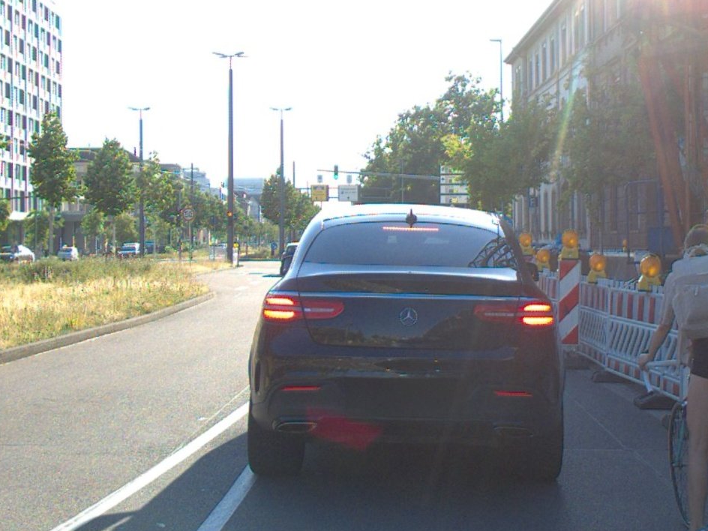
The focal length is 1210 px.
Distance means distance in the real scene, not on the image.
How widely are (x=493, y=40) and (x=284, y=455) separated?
48571 mm

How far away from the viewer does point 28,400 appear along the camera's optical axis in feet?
37.7

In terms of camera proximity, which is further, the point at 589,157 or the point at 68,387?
the point at 589,157

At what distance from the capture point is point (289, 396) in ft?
23.3

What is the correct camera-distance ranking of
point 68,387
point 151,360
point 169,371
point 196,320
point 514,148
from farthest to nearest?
point 514,148 → point 196,320 → point 151,360 → point 169,371 → point 68,387

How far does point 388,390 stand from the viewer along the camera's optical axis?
22.8 ft

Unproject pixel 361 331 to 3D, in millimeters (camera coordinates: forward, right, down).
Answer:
(7021, 44, 365)

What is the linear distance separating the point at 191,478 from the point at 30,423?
8.55 feet

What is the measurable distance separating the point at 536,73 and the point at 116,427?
58.4 meters

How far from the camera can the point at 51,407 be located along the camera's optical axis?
1095 cm

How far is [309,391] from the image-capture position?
7.05 m

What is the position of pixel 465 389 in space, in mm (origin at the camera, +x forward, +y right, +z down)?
(6984, 642, 683)

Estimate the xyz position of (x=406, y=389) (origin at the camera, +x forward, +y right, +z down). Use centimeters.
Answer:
(693, 30, 68)

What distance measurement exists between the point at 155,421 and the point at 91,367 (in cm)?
454

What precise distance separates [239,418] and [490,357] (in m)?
3.95

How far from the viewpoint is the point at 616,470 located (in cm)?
823

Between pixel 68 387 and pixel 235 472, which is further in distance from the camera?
pixel 68 387

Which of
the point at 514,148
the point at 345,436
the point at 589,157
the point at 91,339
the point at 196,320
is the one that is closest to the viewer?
the point at 345,436

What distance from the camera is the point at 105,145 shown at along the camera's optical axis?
50899 millimetres

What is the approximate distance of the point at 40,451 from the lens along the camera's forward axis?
8.91 metres

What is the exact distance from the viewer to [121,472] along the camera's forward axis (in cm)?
806

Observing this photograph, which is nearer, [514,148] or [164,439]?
[164,439]

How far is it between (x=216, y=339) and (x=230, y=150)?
56134 millimetres
